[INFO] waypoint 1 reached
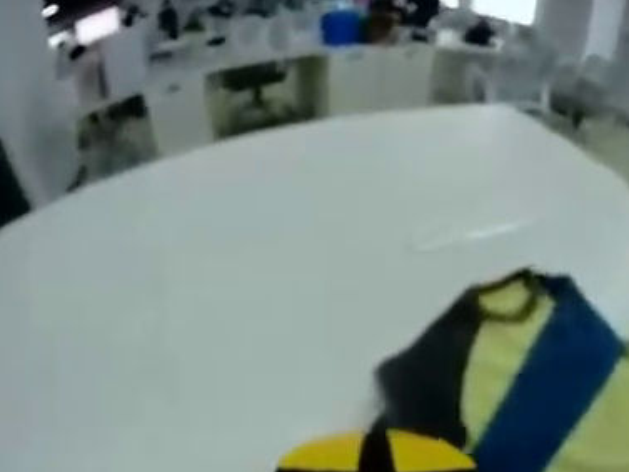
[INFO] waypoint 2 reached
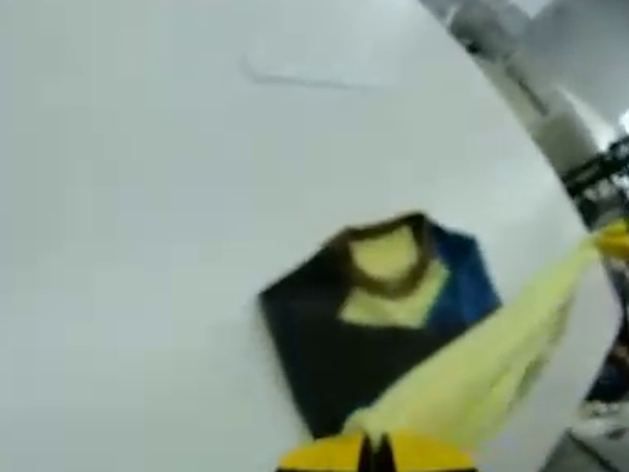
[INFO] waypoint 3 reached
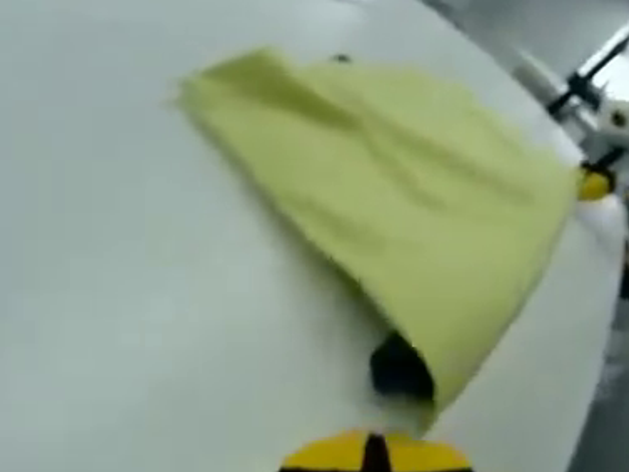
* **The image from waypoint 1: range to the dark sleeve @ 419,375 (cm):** 38
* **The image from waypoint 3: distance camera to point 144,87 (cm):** 18
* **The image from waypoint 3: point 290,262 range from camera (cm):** 15
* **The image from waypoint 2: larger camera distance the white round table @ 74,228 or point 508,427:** point 508,427
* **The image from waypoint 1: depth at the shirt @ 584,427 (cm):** 28
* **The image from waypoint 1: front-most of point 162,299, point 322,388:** point 322,388
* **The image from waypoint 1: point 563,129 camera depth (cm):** 283
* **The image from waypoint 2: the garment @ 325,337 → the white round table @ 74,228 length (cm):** 22
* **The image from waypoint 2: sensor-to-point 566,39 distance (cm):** 326
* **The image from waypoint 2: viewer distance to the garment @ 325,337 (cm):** 26
